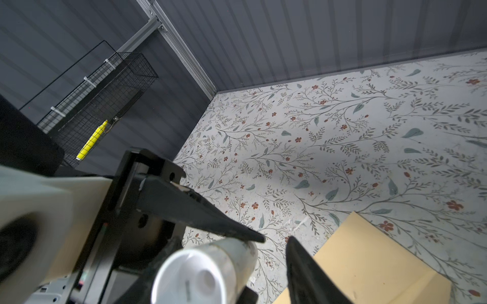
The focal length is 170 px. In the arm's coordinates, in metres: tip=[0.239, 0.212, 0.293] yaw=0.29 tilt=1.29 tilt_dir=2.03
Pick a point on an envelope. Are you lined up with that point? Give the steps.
Envelope: pixel (378, 273)
Spot straight below the gripper: (239, 249)
Offset right in the image: about 0.086 m
Offset up in the image: about 0.021 m, ignoring height (the point only appears below the landing spot because of the viewpoint)
Image right, in the arm's axes = (cos(yaw), sin(yaw)) = (cos(0.29), sin(0.29)) = (0.958, 0.286)
Image up, in the arm's axes = (-sin(yaw), cos(yaw)) = (-0.286, 0.958)
Move = offset right * image right + offset up * image up = 0.086 * (0.958, 0.286) + 0.021 * (-0.286, 0.958) = (0.076, 0.045) m
Goal = tip + move = (0.239, 0.212) + (0.076, 0.045) = (0.315, 0.257) m
Length of the move = sqrt(0.076^2 + 0.045^2) = 0.088 m
Lined up (within 0.02 m)? 0.088 >= 0.02, so no
